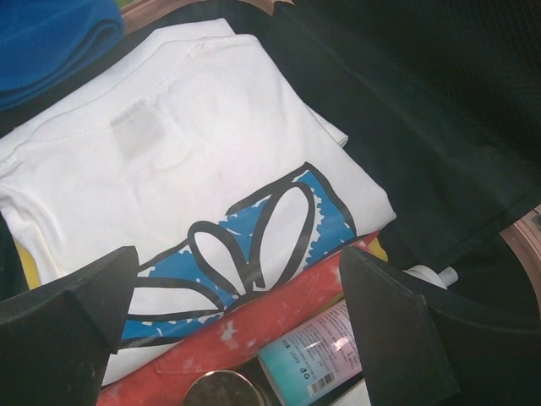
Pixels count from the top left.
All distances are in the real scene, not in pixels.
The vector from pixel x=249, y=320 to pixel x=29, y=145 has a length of 0.23 m.
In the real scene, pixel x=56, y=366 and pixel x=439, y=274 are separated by 0.26 m, point to point.
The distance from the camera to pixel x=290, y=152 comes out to 0.29 m.
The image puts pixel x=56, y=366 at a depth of 0.08 m.
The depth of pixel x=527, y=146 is 0.24 m.
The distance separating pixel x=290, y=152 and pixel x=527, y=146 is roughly 0.15 m.
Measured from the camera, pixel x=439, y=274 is 0.27 m away.
